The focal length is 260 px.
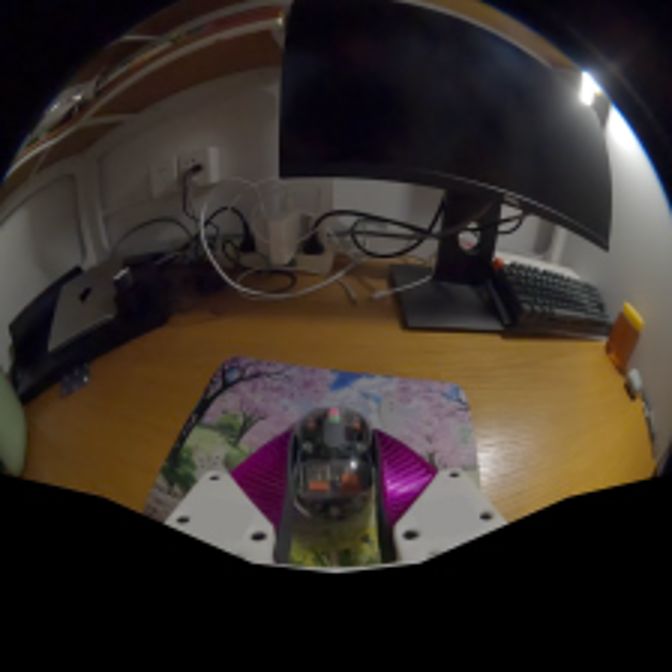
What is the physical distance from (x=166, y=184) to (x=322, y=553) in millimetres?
676

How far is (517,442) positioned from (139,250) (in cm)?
86.4

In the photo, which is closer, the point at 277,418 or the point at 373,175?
the point at 277,418

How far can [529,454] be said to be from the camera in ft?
0.593

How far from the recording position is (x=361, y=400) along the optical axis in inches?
9.50

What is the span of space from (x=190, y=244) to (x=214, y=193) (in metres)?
0.127

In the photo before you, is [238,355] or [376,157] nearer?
[376,157]

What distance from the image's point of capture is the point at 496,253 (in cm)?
44.3

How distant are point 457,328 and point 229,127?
0.574 meters

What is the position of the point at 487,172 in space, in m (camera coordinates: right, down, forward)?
(0.178, -0.191, 0.224)

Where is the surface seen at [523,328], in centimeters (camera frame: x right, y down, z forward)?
(27.7, -1.0, 31.6)

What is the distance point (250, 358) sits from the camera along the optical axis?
0.282 m

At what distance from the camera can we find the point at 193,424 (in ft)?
0.677

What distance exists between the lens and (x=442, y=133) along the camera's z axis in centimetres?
20.4

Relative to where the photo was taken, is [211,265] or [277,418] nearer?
[277,418]

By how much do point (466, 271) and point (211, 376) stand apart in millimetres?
415

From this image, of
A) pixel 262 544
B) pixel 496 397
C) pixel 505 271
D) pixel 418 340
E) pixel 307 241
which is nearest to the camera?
pixel 262 544

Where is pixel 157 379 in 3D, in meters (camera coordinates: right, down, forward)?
(-0.207, 0.051, 0.248)

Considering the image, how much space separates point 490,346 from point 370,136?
0.297 metres

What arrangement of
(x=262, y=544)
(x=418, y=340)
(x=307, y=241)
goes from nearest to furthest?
1. (x=262, y=544)
2. (x=418, y=340)
3. (x=307, y=241)

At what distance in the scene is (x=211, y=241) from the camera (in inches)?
19.58

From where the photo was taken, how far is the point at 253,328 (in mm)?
329

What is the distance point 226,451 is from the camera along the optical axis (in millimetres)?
190
